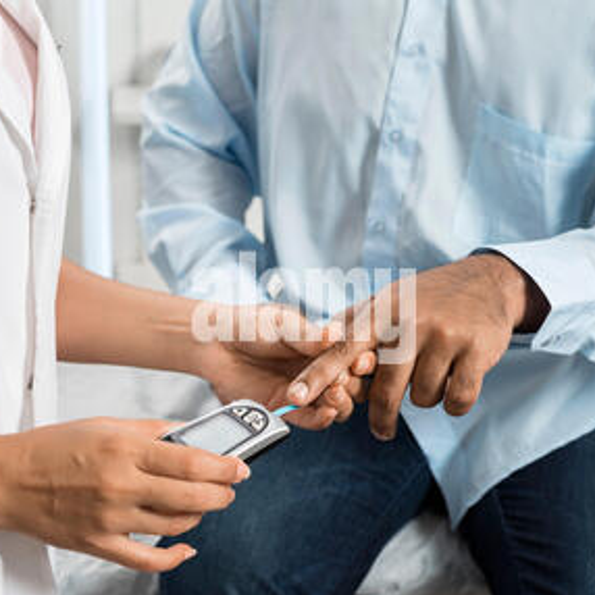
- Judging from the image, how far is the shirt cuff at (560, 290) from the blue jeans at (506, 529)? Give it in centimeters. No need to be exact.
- 22 centimeters
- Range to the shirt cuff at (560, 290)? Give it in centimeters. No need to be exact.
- 110 centimeters
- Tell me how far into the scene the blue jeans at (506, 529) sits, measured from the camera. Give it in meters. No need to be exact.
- 1.19 meters
